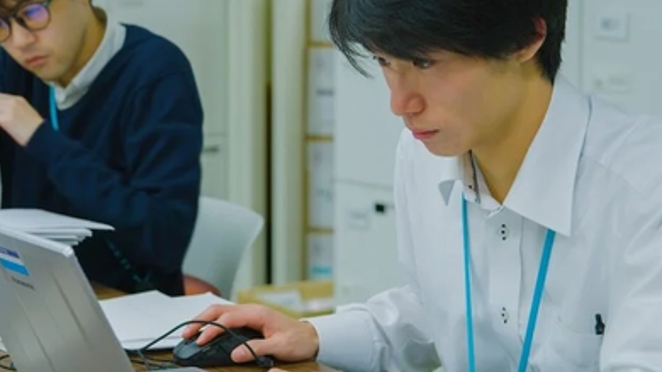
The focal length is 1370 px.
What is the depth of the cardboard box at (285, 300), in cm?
427.0
